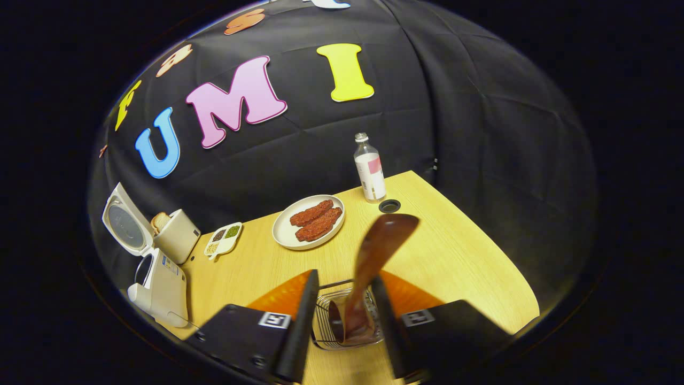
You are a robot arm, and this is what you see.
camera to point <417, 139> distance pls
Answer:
67.7 cm
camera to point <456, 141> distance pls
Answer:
58.4 cm
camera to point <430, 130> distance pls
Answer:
67.1 cm
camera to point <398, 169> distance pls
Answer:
72.2 cm
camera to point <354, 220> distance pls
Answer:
42.3 cm
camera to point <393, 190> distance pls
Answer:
49.0 cm
